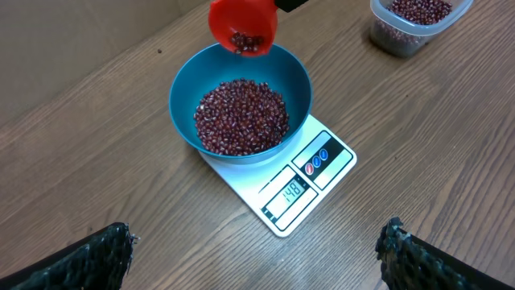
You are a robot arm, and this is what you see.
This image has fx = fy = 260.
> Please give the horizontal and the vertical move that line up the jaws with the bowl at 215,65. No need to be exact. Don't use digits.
Two inches left, one inch up
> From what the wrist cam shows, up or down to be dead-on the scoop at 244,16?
Up
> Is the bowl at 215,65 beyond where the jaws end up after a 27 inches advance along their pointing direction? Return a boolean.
False
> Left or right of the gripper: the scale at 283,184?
Right
